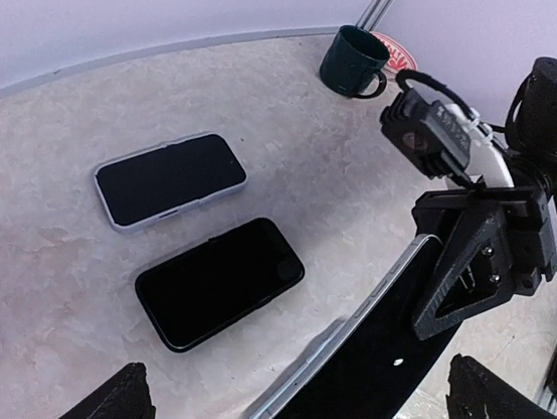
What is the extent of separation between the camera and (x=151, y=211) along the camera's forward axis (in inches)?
12.45

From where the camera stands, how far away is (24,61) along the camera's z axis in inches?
13.27

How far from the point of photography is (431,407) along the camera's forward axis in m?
0.32

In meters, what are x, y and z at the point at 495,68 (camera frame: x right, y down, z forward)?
(0.424, -0.278, 0.572)

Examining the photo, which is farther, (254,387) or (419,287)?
(254,387)

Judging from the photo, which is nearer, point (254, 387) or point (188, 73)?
point (254, 387)

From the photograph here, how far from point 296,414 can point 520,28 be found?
70.9 centimetres

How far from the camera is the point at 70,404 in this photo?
8.58 inches

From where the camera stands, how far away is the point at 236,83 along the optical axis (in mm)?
464

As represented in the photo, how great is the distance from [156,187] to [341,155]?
0.25m

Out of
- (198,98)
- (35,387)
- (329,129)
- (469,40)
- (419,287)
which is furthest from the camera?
(469,40)

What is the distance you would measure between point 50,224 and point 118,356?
0.445 feet

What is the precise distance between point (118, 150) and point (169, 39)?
0.23 meters

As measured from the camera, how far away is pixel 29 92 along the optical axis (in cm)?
34.0

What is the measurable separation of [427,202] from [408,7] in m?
0.65

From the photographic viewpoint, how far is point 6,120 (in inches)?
12.28

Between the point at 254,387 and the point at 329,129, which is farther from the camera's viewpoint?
the point at 329,129

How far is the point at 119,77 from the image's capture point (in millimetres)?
399

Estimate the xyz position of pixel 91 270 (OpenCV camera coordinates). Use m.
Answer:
(-0.164, 0.053, 0.280)

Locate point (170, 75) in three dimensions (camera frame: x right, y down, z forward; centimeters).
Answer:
(-14.3, -17.5, 43.0)

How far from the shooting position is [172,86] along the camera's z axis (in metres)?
0.42

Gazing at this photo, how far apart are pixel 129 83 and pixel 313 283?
324 millimetres

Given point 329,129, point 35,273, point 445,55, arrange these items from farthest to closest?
point 445,55
point 329,129
point 35,273
